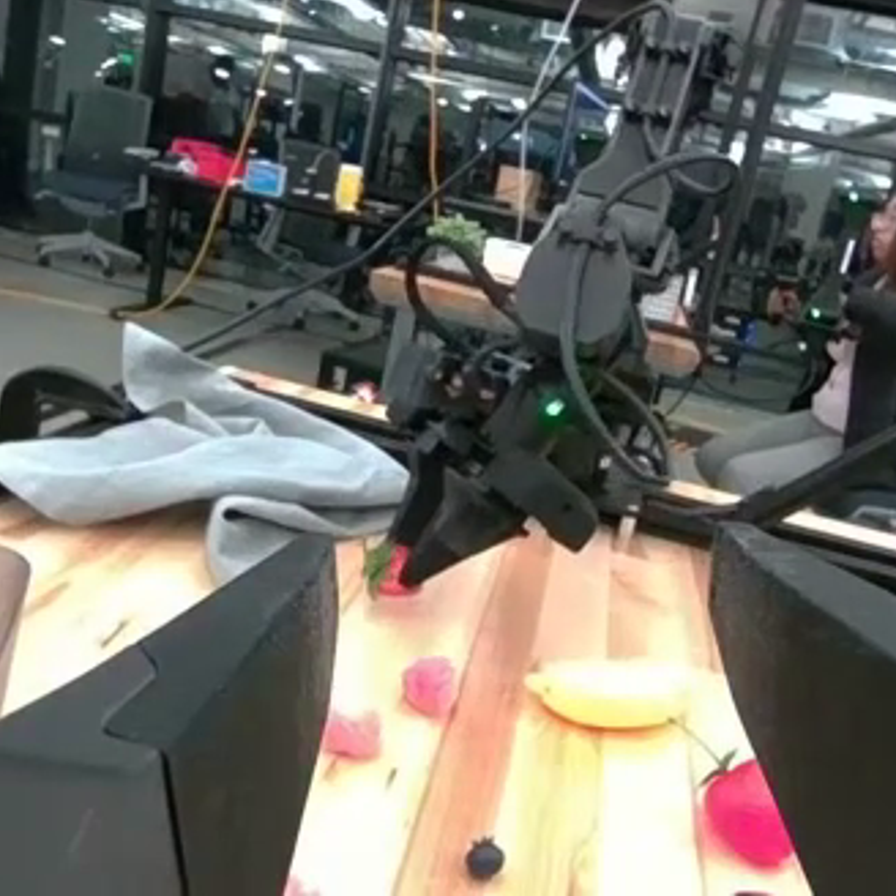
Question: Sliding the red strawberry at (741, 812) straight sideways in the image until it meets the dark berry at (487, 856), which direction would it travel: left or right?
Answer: Left

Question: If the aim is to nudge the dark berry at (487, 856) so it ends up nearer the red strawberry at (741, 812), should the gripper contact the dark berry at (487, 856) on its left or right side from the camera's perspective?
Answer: Left

